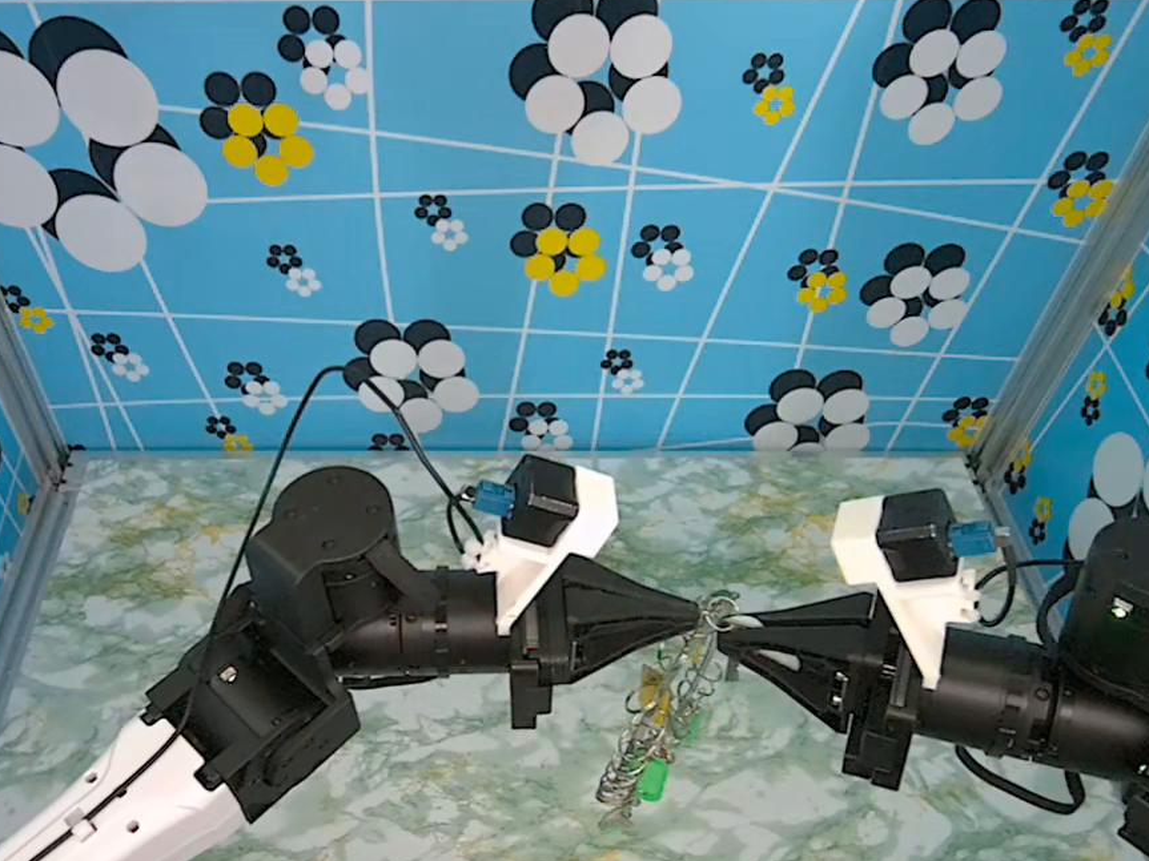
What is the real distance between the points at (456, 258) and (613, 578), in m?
0.636
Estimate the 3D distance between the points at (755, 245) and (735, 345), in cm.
13.5
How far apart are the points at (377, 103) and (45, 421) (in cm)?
57.7
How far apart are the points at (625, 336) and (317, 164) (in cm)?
39.1
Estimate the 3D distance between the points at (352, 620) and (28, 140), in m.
0.736
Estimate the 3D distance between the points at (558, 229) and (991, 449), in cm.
62.5
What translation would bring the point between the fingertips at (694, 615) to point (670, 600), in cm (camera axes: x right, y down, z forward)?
-1.5, -0.8, -0.9
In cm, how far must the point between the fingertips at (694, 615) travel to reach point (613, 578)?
5.1
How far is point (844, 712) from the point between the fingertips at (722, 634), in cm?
7.3
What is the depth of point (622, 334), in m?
1.127
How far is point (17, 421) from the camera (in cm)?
118.6
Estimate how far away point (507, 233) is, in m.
1.035
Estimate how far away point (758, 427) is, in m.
1.238
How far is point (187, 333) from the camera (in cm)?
113.5
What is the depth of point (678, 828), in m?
0.921
